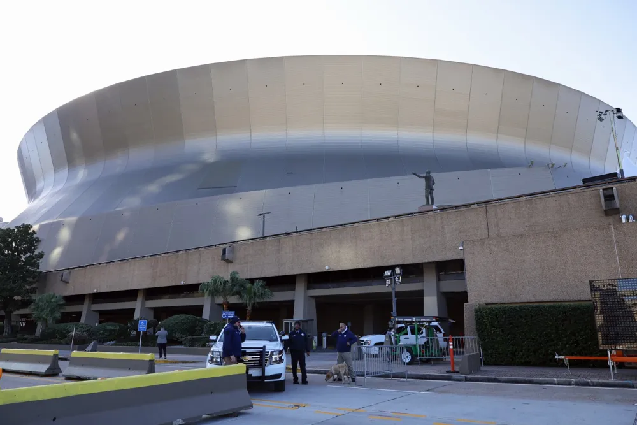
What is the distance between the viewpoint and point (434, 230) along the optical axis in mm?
26203

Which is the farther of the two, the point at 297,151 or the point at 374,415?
the point at 297,151

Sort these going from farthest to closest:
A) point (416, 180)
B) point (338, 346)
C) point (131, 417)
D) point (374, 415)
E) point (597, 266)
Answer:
point (416, 180), point (597, 266), point (338, 346), point (374, 415), point (131, 417)

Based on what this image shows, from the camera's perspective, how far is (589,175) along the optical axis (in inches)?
1896

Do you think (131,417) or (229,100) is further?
(229,100)

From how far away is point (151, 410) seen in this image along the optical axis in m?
6.77

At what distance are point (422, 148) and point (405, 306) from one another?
15.2 metres

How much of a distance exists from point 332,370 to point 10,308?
43.9 metres

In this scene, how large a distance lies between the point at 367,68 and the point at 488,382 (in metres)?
36.5

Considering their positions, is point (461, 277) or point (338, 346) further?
point (461, 277)

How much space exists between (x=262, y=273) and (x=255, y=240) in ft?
8.31

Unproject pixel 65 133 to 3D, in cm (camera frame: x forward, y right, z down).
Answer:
(5744, -3125, -975)

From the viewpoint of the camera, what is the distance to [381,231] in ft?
92.5

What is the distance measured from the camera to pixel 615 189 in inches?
819

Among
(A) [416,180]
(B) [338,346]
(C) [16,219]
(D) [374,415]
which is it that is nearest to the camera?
(D) [374,415]

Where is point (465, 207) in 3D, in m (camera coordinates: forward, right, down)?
(25.61, 8.08, -0.28)

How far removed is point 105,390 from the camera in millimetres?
6293

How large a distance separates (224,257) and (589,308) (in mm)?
24737

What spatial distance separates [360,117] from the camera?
45.8 metres

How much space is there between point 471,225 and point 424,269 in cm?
443

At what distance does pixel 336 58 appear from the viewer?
4428 cm

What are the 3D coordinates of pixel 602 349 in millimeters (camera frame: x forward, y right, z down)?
(13883, 8465, 4085)

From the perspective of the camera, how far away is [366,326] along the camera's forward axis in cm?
4109
